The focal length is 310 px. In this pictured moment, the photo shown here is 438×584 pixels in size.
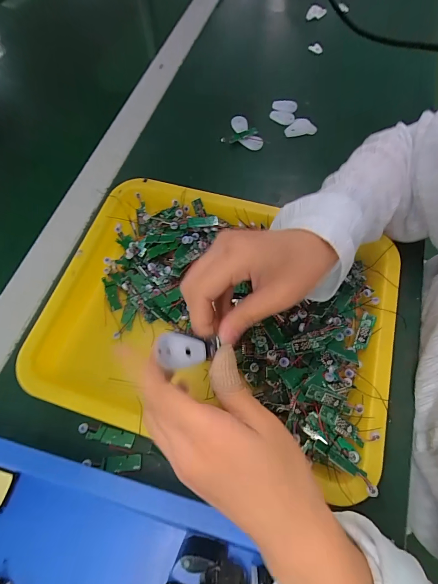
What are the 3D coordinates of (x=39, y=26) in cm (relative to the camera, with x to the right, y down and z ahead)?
(-59.8, -88.5, 102.0)

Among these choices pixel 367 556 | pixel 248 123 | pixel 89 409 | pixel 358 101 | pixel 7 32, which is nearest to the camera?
pixel 367 556

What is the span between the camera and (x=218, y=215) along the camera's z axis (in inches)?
14.13

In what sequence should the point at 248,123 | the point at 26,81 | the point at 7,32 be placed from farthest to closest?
the point at 26,81, the point at 7,32, the point at 248,123

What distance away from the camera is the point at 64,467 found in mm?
243

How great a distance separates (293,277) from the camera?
0.199m

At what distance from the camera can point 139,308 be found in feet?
1.072

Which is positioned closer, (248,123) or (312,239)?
(312,239)

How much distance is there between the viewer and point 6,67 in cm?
123.6

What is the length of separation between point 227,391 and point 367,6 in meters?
0.807

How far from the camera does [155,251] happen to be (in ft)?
1.122

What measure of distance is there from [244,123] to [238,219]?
18.3cm

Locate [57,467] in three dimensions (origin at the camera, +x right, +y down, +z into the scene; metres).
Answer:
(-0.128, 0.140, 0.243)

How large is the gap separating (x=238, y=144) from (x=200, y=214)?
0.479 ft

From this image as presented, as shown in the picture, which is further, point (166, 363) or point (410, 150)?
point (410, 150)

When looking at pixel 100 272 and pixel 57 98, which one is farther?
pixel 57 98

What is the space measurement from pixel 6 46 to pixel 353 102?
130.3 centimetres

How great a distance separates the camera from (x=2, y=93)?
4.102 ft

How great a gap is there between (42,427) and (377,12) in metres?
0.929

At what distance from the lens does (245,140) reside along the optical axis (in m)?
0.429

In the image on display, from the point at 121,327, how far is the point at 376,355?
0.251 meters

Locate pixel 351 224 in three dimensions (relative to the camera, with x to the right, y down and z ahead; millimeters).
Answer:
(97, -49, 224)

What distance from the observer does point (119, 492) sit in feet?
0.775
